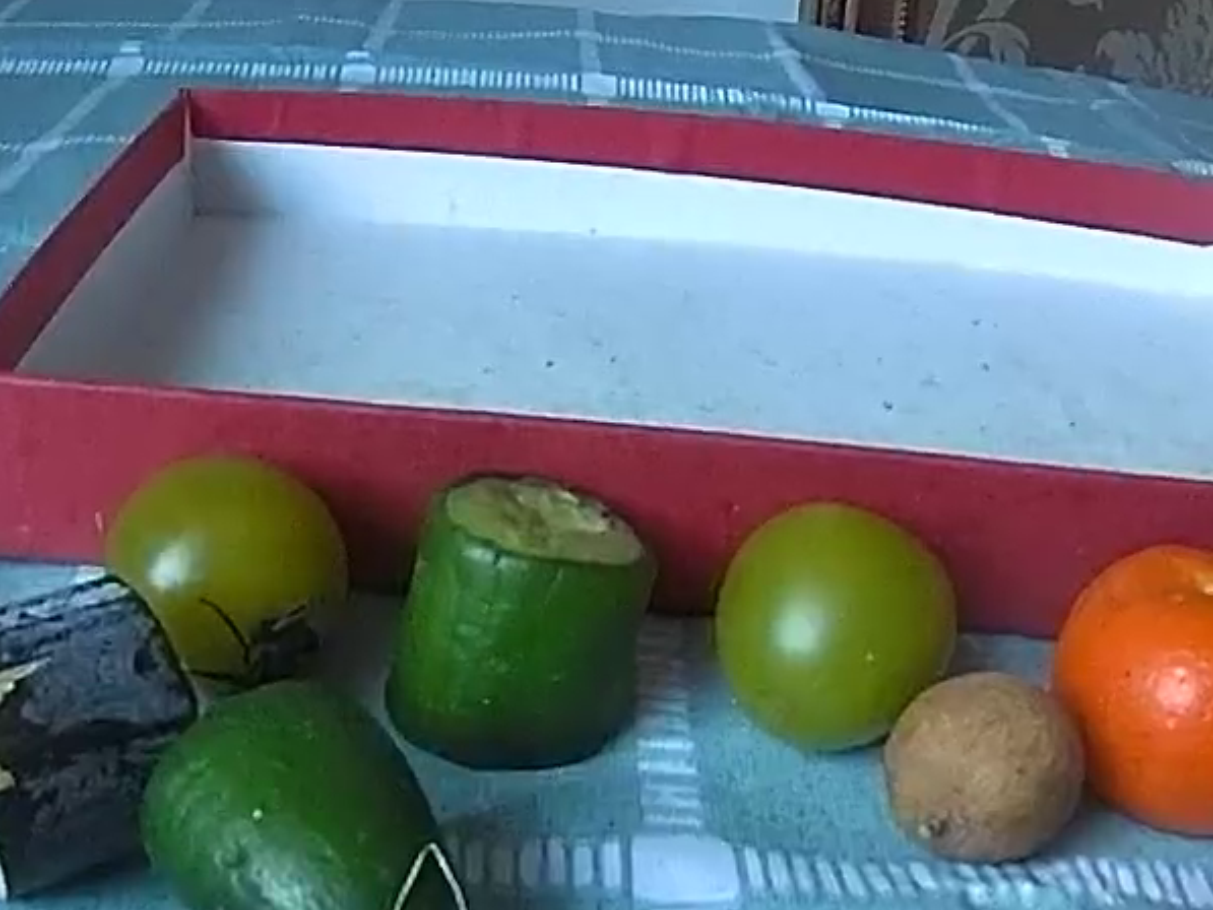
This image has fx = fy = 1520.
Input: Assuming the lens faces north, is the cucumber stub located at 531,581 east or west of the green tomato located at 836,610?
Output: West.
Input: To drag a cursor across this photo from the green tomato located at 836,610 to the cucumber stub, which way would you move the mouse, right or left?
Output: Left.
